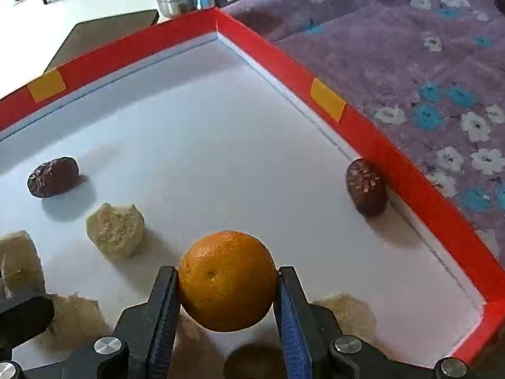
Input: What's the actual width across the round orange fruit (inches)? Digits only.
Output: 1.2
